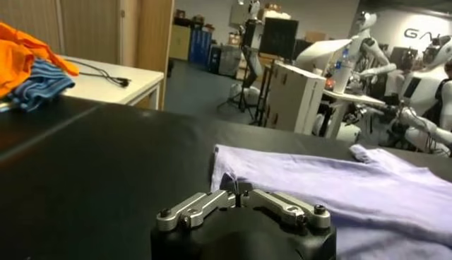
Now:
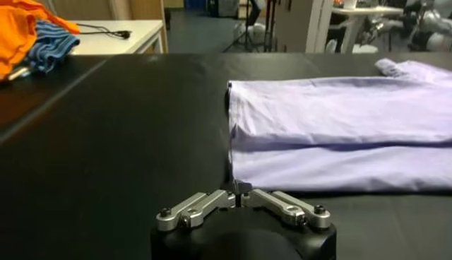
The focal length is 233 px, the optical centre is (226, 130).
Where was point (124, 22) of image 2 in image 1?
[127, 68]
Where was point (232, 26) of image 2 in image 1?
[229, 85]
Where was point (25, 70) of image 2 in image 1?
[5, 105]
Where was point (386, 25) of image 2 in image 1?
[369, 111]
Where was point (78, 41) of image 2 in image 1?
[72, 84]
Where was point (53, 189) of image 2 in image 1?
out of view
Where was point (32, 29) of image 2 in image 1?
[28, 67]
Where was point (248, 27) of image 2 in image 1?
[244, 89]
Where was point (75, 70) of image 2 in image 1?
[63, 112]
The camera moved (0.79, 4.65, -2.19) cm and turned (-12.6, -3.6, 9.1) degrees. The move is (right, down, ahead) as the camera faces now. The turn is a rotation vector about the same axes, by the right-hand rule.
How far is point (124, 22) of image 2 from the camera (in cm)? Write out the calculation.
Match in image 1: (127, 68)
Lens distortion: small
Without the rotation = (127, 68) rotated by (12.6, 3.6, -9.1) degrees = (124, 28)
Disparity in y = 28 - 22 = 6 px, too small to triangulate
Estimated depth: about 106.5 cm
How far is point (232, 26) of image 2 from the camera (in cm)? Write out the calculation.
Match in image 1: (229, 85)
Lens distortion: small
Without the rotation = (229, 85) rotated by (12.6, 3.6, -9.1) degrees = (232, 27)
Disparity in y = 27 - 26 = 1 px, too small to triangulate
Estimated depth: about 485.1 cm
